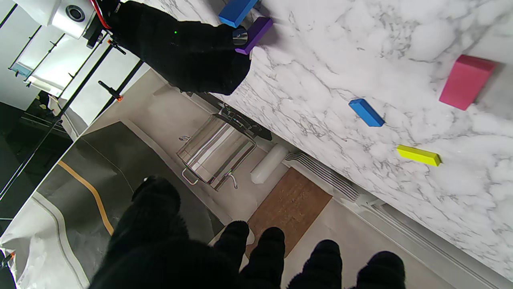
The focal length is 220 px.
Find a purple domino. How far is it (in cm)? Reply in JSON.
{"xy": [262, 24], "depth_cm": 22.2}
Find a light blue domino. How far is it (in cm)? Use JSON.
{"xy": [358, 104], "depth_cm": 24.8}
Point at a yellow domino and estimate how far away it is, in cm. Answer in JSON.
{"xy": [414, 153], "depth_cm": 26.3}
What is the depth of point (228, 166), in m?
0.81
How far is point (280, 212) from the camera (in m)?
0.70
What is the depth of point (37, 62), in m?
3.98
